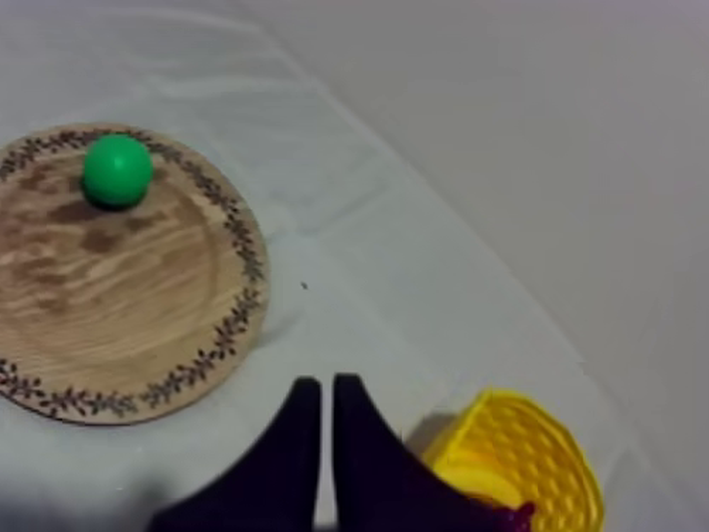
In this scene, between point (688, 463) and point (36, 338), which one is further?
point (688, 463)

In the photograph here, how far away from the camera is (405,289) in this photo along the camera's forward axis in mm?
580

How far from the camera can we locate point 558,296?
65.0cm

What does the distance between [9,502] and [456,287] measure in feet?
1.617

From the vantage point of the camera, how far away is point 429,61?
627mm

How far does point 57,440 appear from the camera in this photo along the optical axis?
35.3 cm

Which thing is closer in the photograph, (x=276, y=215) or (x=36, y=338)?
(x=36, y=338)

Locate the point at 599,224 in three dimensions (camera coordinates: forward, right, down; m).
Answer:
(0.589, 0.282, -0.048)

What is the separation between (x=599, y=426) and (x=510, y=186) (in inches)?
12.41

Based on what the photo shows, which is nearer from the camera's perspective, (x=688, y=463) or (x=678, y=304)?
(x=678, y=304)

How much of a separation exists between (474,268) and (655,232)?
22.1 cm

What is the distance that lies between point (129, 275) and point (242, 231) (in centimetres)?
11.8

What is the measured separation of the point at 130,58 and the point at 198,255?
0.919 ft

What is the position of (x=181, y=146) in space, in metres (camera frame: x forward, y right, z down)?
(0.535, -0.176, -0.123)

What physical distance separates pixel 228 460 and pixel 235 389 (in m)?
0.061

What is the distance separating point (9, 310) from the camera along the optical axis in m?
0.381

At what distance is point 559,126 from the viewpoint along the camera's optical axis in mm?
574

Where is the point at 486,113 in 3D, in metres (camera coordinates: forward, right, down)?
(0.615, 0.154, -0.178)

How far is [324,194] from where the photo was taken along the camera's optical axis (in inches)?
23.54

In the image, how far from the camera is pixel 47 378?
14.38 inches

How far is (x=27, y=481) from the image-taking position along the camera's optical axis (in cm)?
32.6

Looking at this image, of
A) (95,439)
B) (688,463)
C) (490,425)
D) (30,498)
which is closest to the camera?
(30,498)

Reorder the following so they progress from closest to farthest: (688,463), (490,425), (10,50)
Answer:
(490,425) < (10,50) < (688,463)
